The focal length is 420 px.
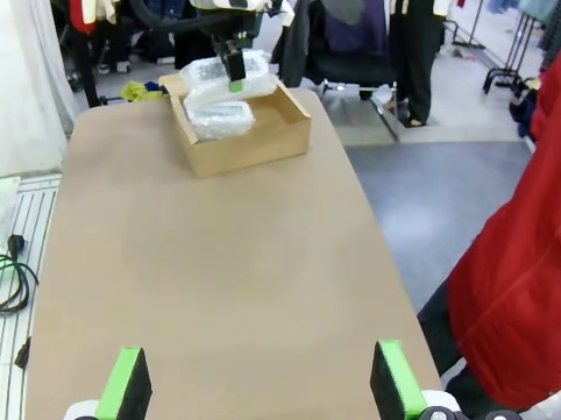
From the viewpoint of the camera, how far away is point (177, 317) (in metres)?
0.602

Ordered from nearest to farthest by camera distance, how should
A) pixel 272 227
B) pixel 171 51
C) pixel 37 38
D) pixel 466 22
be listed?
pixel 272 227 < pixel 37 38 < pixel 171 51 < pixel 466 22

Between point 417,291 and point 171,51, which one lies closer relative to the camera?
point 417,291

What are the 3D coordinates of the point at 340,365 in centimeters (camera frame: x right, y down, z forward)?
(8.6, 21.8, 56.5)

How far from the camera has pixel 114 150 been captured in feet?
2.820

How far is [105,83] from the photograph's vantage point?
2.721 metres

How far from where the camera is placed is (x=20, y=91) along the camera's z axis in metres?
1.624

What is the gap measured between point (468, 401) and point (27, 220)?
1093 millimetres

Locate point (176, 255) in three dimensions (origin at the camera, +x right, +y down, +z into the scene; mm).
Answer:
(-171, 74, 680)

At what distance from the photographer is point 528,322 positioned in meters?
0.563

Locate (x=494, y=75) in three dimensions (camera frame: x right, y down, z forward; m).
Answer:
(1.741, -1.110, 3.032)

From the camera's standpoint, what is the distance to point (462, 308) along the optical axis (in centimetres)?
75.4

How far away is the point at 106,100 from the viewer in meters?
2.284

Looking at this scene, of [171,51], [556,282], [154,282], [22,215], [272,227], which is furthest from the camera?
[171,51]

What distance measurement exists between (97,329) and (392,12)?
7.888ft

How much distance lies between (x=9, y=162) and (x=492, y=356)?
2.187m

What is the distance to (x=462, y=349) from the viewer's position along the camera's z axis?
0.751 meters

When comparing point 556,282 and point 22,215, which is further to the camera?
point 22,215

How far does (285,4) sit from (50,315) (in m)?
0.631

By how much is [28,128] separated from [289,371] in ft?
6.038

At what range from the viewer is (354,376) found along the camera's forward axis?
1.818ft

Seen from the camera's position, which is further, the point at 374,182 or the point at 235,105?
the point at 374,182

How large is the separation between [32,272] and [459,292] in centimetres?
86.8
